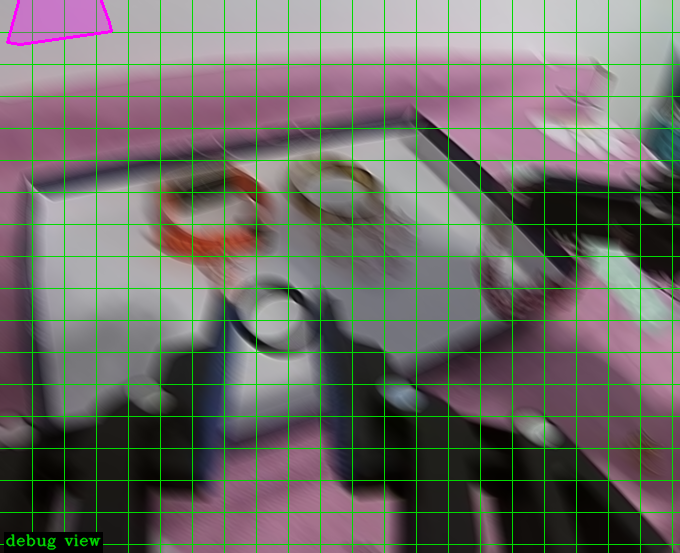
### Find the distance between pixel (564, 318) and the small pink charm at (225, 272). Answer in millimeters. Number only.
215

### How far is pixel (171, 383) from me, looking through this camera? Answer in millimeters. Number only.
90

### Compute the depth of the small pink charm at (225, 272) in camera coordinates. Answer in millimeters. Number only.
244

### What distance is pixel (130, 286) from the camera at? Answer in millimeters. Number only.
231

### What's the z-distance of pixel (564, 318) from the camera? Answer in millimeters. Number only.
274

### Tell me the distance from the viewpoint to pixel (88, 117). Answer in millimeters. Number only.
294

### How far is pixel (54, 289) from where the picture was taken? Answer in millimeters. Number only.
216

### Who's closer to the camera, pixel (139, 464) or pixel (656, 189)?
pixel (139, 464)

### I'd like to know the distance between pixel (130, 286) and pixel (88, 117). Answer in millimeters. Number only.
161

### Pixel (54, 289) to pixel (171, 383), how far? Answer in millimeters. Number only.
175

